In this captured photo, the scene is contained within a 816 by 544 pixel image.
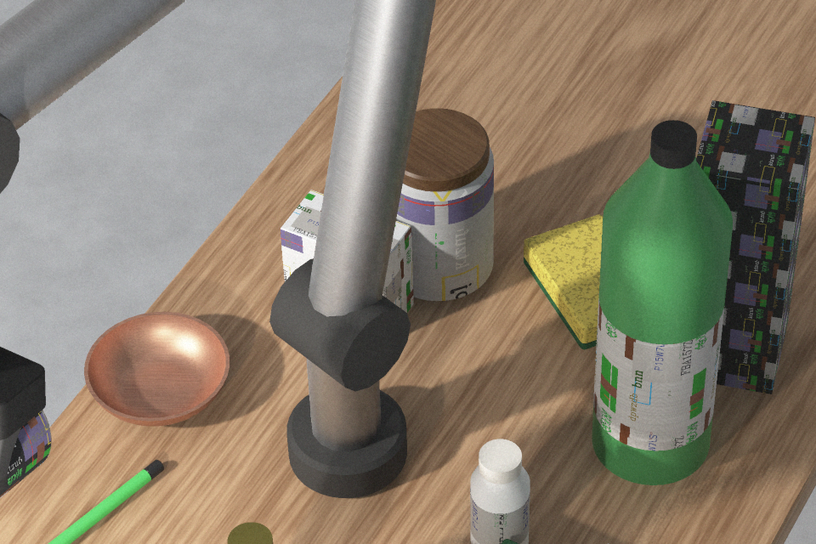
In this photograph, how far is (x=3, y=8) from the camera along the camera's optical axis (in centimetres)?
354.8

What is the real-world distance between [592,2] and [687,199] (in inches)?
23.25

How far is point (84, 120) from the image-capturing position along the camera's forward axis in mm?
3381

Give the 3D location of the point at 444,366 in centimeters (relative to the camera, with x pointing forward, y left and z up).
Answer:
(189.3, -2.8, -7.3)

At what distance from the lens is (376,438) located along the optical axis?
1.800 m

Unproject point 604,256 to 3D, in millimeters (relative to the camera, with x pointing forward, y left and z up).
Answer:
(1681, -134, 11)

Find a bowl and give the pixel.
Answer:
(156, 368)

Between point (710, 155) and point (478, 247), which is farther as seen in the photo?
point (478, 247)

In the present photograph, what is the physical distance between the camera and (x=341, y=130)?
1.617 meters

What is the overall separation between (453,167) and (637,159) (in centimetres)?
25.3

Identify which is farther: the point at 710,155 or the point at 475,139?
the point at 475,139

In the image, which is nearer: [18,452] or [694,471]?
[18,452]

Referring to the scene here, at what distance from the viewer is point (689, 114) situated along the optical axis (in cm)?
208.3

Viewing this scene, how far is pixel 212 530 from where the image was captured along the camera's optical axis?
1789 mm

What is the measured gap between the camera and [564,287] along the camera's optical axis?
6.274ft

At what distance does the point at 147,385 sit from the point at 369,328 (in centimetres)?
26.3

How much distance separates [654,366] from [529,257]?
0.257m

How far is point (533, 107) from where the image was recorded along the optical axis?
2.093 m
